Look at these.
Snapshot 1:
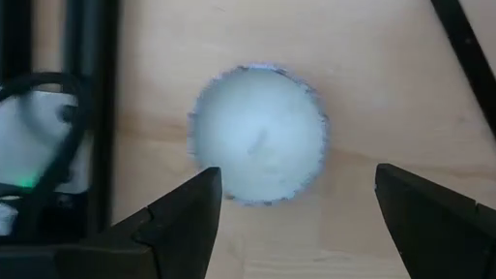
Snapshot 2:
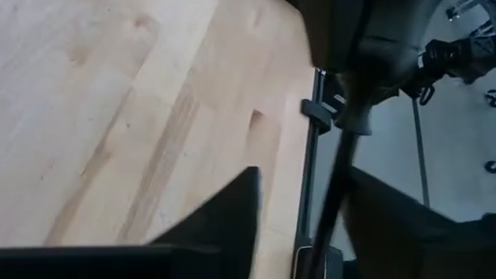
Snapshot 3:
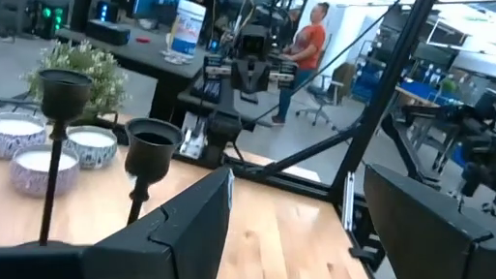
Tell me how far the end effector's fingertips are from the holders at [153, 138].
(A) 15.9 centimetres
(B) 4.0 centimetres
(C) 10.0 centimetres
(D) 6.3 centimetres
(C)
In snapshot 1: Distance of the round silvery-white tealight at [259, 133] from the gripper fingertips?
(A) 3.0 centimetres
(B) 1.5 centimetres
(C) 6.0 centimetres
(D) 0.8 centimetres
(A)
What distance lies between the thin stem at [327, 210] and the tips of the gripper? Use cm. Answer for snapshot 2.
1.8 centimetres
